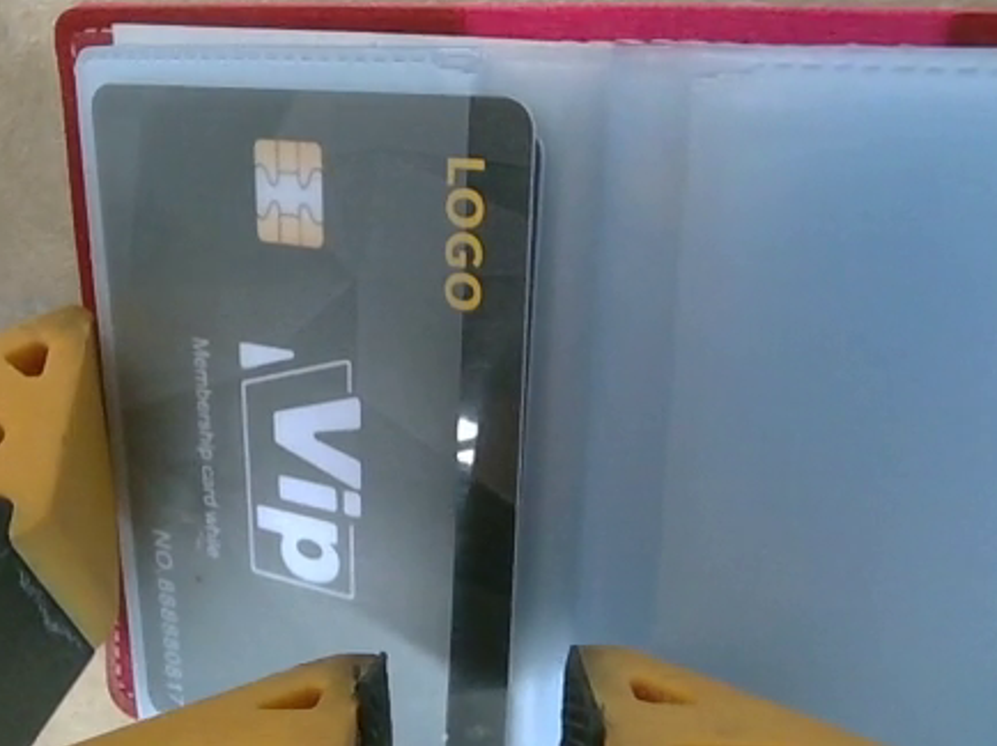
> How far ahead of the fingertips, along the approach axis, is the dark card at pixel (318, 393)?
2.2 cm
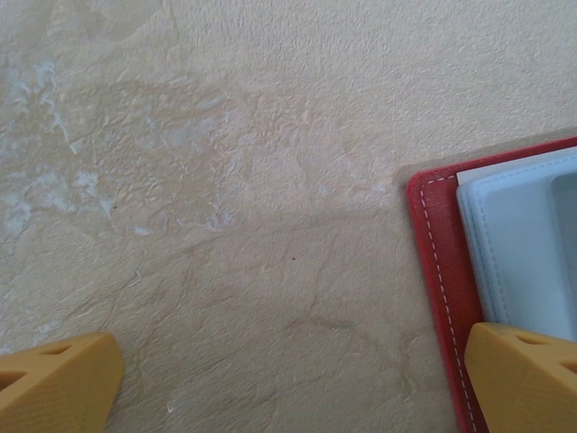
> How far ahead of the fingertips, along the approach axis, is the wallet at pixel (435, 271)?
1.0 cm
